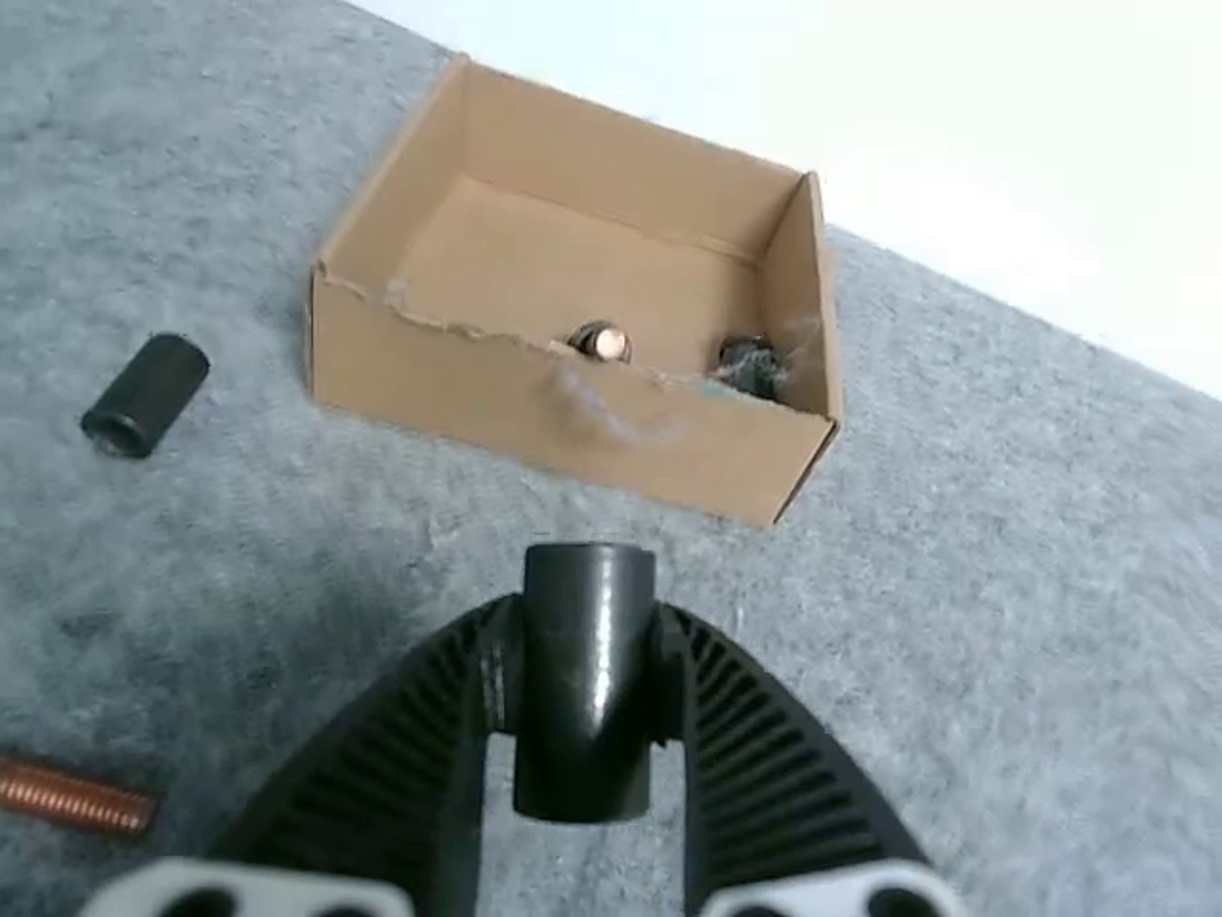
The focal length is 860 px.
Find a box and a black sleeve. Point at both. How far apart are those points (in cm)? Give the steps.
Box: pixel (440, 384), depth ≈ 24.4 cm
Black sleeve: pixel (585, 660), depth ≈ 11.8 cm
Difference in the image plane ≈ 6.9 cm
Depth difference = 24.4 - 11.8 = 12.6 cm
Distance = √(difference in the image plane² + depth difference²) = √(6.9² + 12.6²) = 14.4 cm
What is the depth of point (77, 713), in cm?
18.3
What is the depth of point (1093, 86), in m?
0.369
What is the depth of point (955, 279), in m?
0.433
